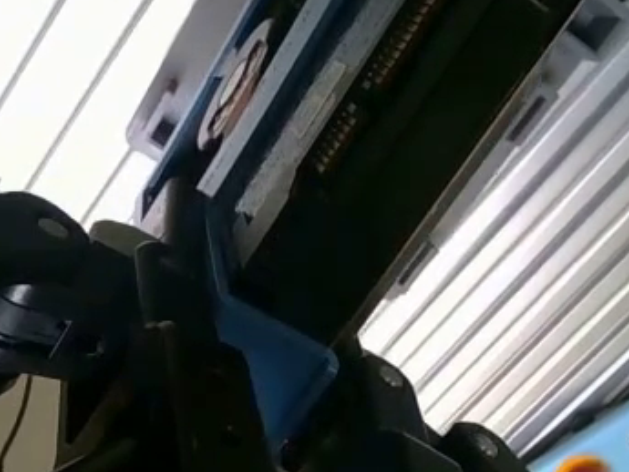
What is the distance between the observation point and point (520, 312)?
0.505 m

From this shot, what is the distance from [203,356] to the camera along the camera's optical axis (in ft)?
0.302

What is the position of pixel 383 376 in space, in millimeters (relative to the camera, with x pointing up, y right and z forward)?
(-24, 12, 126)

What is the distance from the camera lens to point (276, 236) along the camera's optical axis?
12.6cm

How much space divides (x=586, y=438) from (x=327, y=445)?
1.455ft

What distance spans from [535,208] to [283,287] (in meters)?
0.385

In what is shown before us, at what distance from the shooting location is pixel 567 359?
52.4 cm

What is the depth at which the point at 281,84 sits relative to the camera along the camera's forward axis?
0.152 meters

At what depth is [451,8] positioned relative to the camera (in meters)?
0.123

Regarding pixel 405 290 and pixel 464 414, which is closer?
pixel 405 290

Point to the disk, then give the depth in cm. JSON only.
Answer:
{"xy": [367, 55], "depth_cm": 12.5}

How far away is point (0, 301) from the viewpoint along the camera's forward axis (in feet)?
0.317

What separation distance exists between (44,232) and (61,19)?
1.132 feet

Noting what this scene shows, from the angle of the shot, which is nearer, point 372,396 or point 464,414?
point 372,396

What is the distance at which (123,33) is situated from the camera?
415mm

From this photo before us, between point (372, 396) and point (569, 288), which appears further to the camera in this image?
point (569, 288)

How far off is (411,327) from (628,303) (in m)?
0.147

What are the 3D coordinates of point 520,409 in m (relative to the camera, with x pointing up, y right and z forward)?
(-0.126, 0.147, 0.533)
